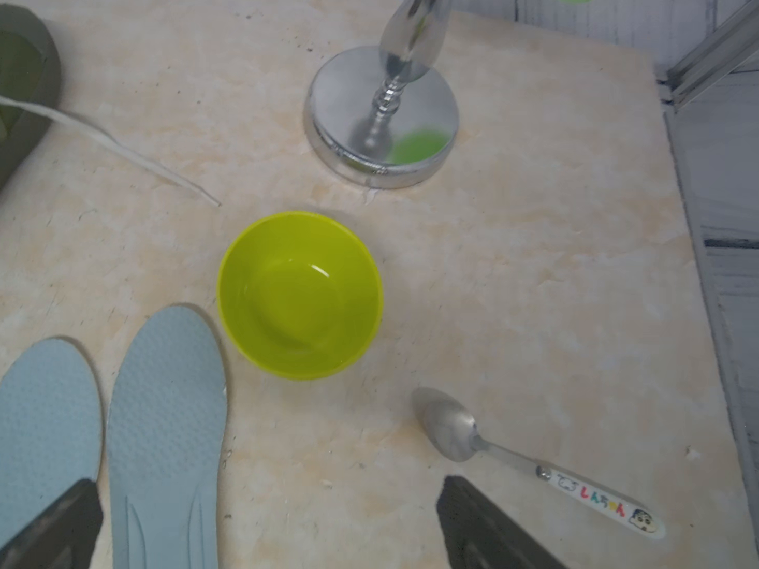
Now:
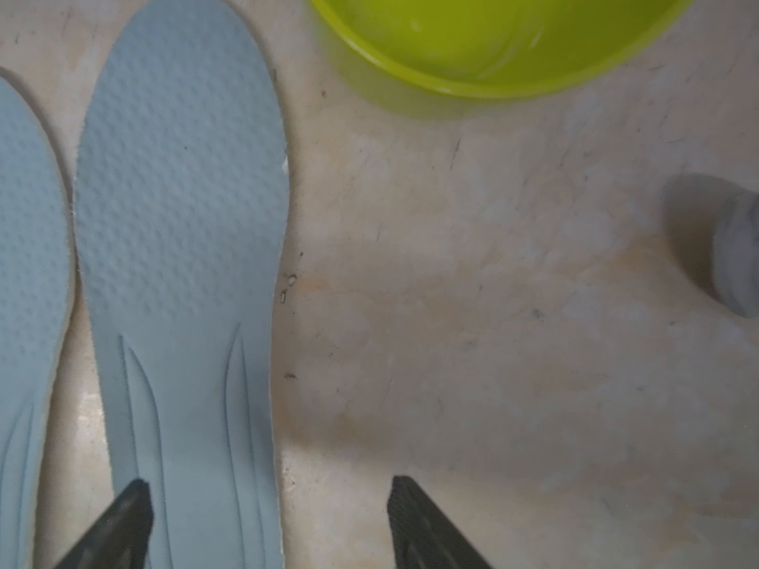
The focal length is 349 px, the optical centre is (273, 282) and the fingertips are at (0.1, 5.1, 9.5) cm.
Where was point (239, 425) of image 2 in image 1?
[197, 553]
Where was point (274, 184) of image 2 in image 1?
[219, 400]
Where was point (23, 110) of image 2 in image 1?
[82, 362]
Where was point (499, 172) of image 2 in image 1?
[334, 389]
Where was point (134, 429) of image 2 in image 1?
[129, 561]
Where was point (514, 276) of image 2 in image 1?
[347, 444]
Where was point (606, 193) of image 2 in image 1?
[386, 398]
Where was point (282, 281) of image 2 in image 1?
[224, 454]
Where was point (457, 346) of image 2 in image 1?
[322, 488]
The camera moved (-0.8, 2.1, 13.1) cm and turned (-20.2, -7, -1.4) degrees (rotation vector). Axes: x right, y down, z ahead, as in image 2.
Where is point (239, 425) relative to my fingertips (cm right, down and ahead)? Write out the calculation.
Same point in image 1: (197, 553)
Lens distortion: small, but non-square pixels can throw off triangulation
Depth ≈ 13.7 cm
Right of the camera ≈ -1.3 cm
Down from the camera ≈ 5.2 cm
Offset = (right, down, depth) - fingertips = (-1.3, 5.2, 13.7) - (0.1, 5.1, 9.5) = (-1.4, 0.1, 4.2) cm
Would the fingertips close on that exact spot? no
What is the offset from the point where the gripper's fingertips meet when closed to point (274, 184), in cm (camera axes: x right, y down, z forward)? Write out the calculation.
Same point in image 1: (219, 400)
Lens distortion: small, but non-square pixels can throw off triangulation
Depth ≈ 13.1 cm
Right of the camera ≈ 0.1 cm
Down from the camera ≈ -3.4 cm
Offset = (right, down, depth) - fingertips = (0.1, -3.4, 13.1) - (0.1, 5.1, 9.5) = (0.0, -8.5, 3.6) cm
Would the fingertips close on that exact spot? no
